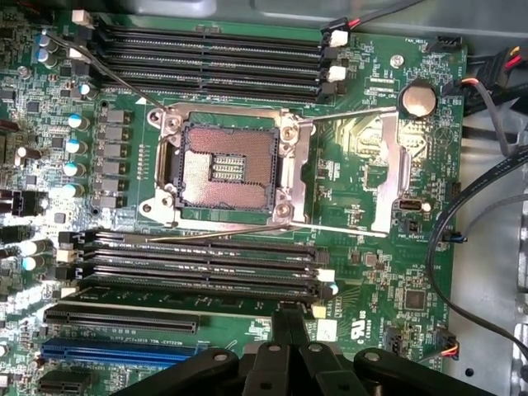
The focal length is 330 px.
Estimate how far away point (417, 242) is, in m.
0.200
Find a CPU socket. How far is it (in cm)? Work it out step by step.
Pixel: (211, 167)
Edges: (156, 164), (300, 172)
Apparent span = √((300 - 156)² + (172 - 164)²) = 144 px
True span ≈ 8.6 cm
Distance = focal length · true span / apparent span = 330 · 8.6 / 144 = 19.7 cm
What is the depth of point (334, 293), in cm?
19.0
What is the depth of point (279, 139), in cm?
19.8
